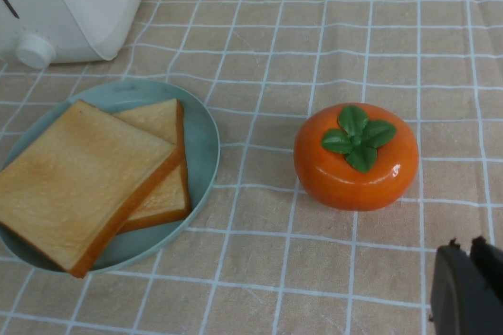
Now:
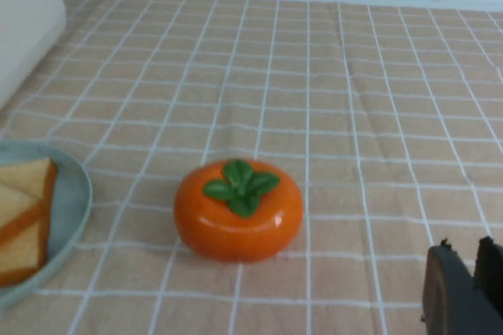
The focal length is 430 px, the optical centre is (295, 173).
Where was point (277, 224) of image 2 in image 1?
[393, 177]
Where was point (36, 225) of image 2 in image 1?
[178, 169]
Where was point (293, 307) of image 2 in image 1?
[407, 254]
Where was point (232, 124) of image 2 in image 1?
[337, 49]
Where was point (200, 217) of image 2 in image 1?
[320, 170]
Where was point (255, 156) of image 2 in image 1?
[363, 89]
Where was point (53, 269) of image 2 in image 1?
[198, 211]
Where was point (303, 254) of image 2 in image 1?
[416, 200]
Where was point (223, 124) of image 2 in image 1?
[329, 50]
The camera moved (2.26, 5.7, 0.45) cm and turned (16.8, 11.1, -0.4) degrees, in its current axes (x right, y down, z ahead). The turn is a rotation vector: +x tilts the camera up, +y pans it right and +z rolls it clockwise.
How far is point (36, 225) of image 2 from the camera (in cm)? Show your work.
Match in image 1: (178, 169)
Lens distortion: small
With the camera's turn undone = (178, 169) rotated by (-16.8, -11.1, 0.4) degrees = (74, 303)
Parallax in y = 303 − 225 = 78 px
Pixels from centre = 303 − 173 = 130 px
Depth = (focal length × move down − pixels from centre × move ahead) ÷ parallax = (430 × 5.7 − 130 × 0.45) ÷ 78 = (2451 − 58.5) ÷ 78 = 2392.5 ÷ 78 = 30.7 cm
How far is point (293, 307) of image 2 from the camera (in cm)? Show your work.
Match in image 1: (407, 254)
Lens distortion: small
With the camera's turn undone = (407, 254) rotated by (-16.8, -11.1, 0.4) degrees = (327, 392)
Parallax in y = 392 − 307 = 85 px
Pixels from centre = 392 − 173 = 219 px
Depth = (focal length × move down − pixels from centre × move ahead) ÷ parallax = (430 × 5.7 − 219 × 0.45) ÷ 85 = (2451 − 98.55) ÷ 85 = 2352.45 ÷ 85 = 27.7 cm
